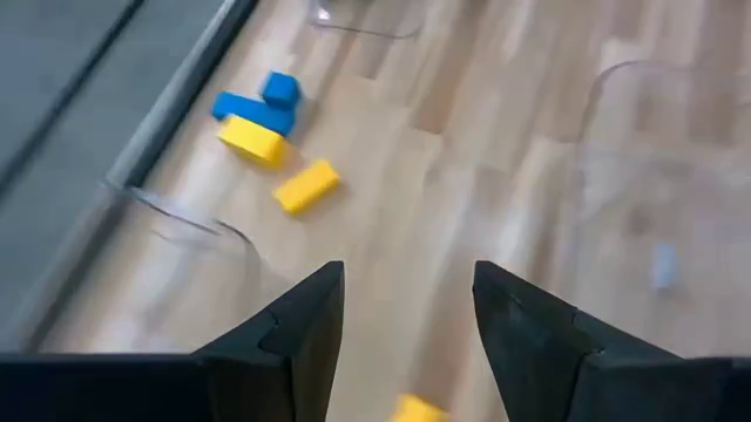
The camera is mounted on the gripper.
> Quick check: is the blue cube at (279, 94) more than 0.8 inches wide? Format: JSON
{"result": true}
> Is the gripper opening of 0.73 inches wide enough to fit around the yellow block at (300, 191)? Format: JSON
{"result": false}
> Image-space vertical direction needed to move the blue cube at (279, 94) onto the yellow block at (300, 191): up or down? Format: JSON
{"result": "down"}
